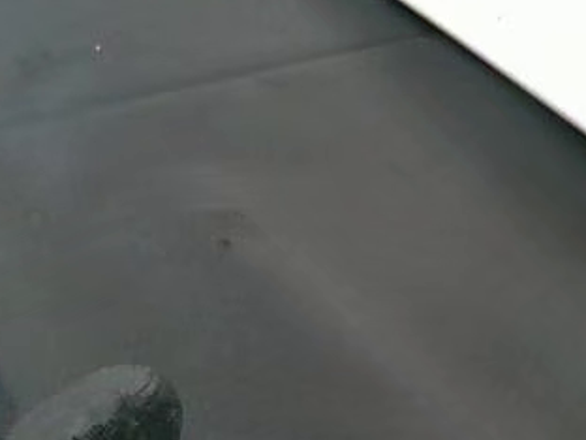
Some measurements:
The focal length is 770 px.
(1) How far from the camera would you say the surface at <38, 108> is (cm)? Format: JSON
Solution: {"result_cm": 21.3}
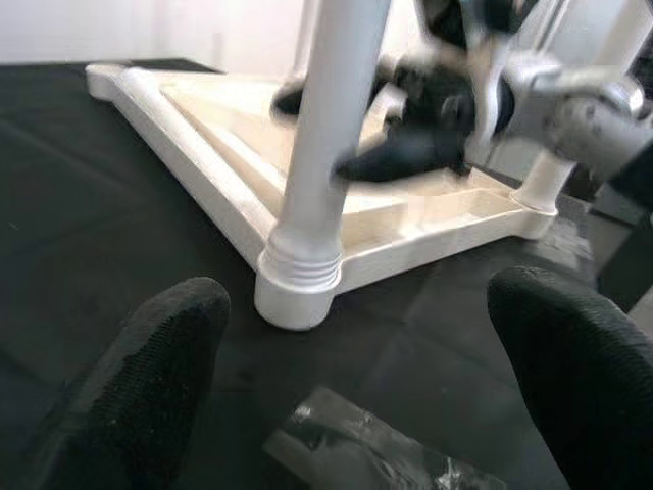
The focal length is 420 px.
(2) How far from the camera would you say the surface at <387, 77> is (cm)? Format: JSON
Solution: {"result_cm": 24.8}
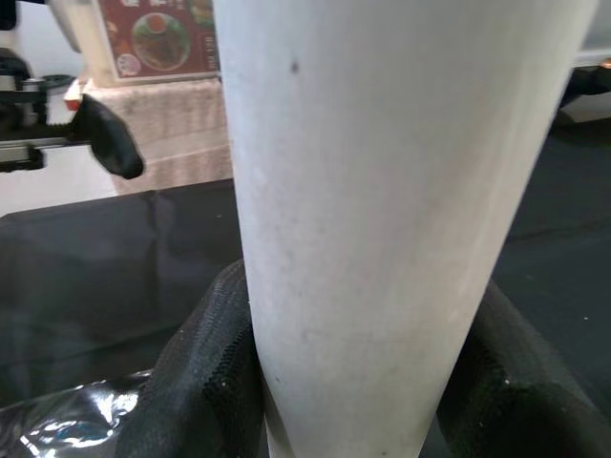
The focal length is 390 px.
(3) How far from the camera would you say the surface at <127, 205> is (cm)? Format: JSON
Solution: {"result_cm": 36.6}
